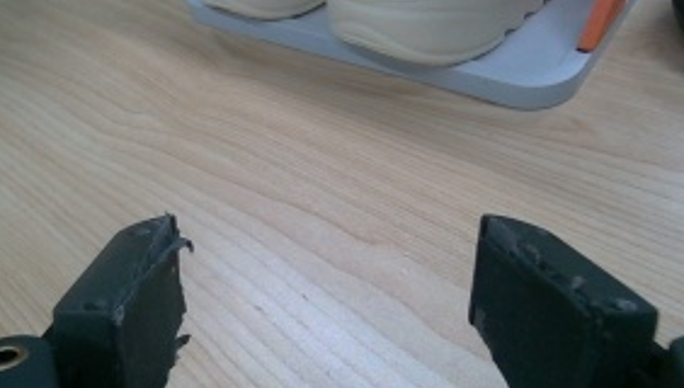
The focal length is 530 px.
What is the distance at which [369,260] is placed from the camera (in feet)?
0.66

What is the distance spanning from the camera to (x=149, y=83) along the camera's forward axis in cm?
29.8

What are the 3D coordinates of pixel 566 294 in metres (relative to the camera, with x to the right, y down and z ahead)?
(0.030, 0.014, 0.075)

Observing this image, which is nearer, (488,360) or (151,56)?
(488,360)

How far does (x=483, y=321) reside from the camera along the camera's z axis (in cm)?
9.9

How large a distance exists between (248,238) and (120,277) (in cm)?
14.1

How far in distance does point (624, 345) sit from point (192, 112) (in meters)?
0.24

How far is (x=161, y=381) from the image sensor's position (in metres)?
0.08

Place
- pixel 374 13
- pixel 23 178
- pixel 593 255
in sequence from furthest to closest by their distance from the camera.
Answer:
1. pixel 23 178
2. pixel 374 13
3. pixel 593 255

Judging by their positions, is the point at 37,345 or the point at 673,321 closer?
the point at 37,345

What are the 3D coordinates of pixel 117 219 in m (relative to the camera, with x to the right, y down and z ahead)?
(-0.102, 0.011, 0.231)

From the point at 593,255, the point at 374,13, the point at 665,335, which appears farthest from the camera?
the point at 374,13

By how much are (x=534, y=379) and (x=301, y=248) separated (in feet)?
0.44

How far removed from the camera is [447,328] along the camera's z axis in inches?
7.02

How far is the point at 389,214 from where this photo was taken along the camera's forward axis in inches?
8.39

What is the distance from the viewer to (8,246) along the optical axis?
0.23 metres

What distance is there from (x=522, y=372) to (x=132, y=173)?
0.21 m

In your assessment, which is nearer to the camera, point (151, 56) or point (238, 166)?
point (238, 166)

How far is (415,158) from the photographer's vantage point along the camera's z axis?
0.23 metres

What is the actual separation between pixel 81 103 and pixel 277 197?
6.01 inches

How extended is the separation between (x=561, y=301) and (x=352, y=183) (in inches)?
6.09

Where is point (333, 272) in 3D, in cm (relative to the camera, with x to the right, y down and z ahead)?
(-0.4, 3.0, 19.8)

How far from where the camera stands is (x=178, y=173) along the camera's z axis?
0.804ft
